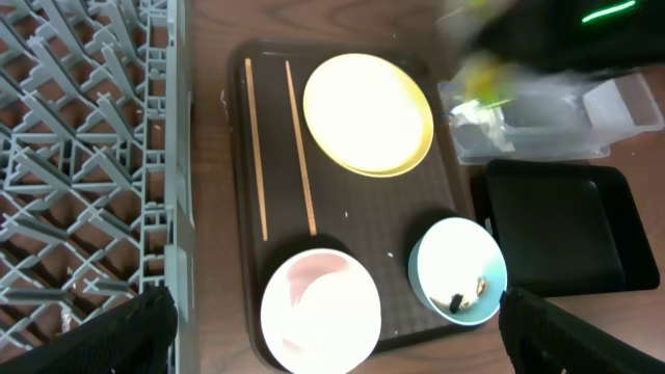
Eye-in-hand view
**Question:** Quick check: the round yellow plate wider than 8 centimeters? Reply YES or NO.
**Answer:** YES

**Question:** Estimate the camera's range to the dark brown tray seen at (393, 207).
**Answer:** 43 centimeters

